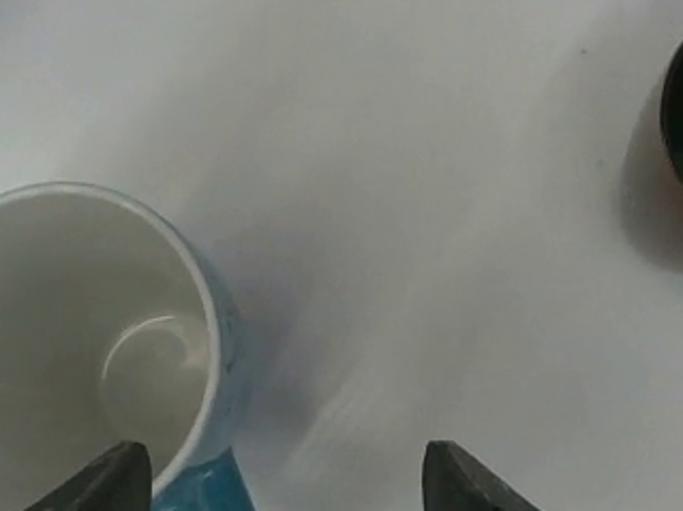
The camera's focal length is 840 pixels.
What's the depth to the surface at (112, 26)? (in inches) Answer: 12.5 inches or so.
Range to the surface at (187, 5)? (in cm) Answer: It's about 31.7 centimeters away.
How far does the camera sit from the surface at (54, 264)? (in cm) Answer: That's 22.5 centimeters.
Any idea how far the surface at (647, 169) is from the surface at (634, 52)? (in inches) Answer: Straight line: 3.5 inches.
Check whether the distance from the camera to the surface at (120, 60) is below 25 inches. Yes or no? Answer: yes
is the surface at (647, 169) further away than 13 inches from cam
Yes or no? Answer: no
